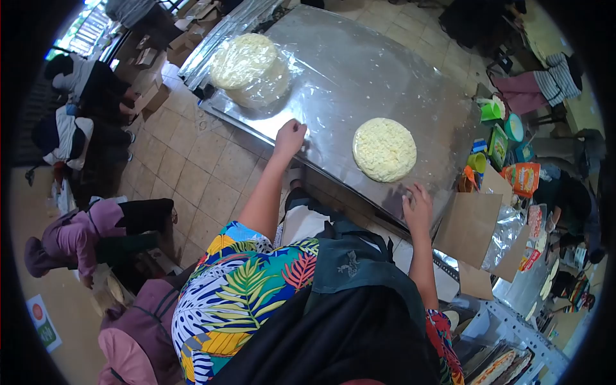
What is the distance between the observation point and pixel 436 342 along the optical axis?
0.176 meters

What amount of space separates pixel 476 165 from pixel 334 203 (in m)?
0.921

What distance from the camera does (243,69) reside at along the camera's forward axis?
0.401m

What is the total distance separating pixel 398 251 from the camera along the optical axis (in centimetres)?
133.9

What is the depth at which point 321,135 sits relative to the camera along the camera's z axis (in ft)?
1.843

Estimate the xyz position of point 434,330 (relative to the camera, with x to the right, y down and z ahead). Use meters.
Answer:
(0.179, 0.187, 0.202)

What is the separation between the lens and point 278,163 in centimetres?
42.4

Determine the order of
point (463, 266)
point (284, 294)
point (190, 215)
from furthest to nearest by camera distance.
point (190, 215) > point (463, 266) > point (284, 294)

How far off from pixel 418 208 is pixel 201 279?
1.530 ft

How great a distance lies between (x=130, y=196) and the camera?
1368 mm

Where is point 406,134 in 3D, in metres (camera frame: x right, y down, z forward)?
(0.291, -0.209, 0.532)

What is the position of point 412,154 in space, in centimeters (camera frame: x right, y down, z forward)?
(30.6, -14.7, 53.2)

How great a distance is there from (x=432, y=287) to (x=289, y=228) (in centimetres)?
41.7

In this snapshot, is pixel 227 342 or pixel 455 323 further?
pixel 455 323

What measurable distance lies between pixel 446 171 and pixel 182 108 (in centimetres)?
192.2

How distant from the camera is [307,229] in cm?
54.7

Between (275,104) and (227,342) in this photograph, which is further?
(275,104)

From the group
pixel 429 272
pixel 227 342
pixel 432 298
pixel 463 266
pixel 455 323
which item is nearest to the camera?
pixel 227 342

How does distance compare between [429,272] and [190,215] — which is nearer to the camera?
[429,272]

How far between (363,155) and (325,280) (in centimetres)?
41.5

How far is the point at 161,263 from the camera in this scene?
1.261 m

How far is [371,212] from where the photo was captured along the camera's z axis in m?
1.344

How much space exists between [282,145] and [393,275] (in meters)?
0.352
